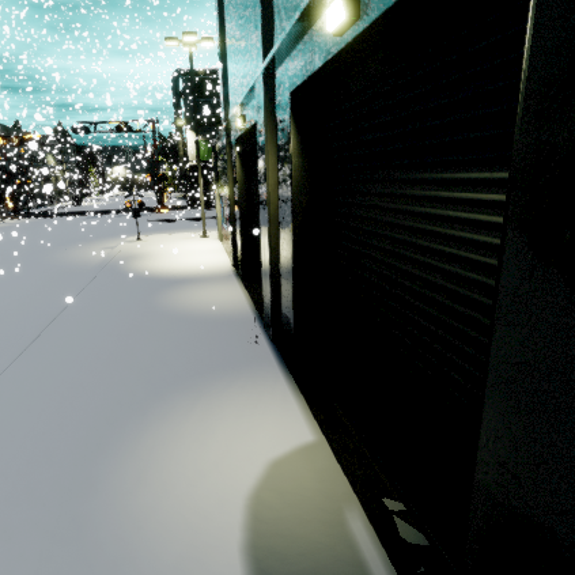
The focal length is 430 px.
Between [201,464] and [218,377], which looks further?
[218,377]

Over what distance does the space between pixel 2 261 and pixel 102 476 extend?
20.1 metres

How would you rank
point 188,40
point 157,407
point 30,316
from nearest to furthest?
point 157,407
point 30,316
point 188,40

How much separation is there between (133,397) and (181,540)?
10.2 feet

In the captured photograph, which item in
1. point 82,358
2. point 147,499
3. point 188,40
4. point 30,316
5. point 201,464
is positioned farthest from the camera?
point 188,40

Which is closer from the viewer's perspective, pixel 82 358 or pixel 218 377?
pixel 218 377

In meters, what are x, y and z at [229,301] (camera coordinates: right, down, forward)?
(-1.64, 0.41, 11.81)

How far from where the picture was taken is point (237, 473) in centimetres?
474

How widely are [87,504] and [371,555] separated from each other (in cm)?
286

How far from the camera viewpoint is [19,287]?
597 inches

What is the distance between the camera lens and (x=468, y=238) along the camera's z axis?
3.22 m

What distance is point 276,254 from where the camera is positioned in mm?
8285

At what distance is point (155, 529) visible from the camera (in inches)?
155

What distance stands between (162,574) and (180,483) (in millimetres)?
1152

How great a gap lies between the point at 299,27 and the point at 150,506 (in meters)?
5.62

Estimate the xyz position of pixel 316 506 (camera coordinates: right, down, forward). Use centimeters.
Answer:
(28, 222, 426)

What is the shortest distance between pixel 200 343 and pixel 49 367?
2822mm

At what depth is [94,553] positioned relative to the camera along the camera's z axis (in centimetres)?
367

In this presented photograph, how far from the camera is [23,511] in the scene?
13.7 feet

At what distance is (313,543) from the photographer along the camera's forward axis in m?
3.81

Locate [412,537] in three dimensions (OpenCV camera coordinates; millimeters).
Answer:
(1176, 2390, 4055)

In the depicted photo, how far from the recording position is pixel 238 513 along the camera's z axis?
4170mm
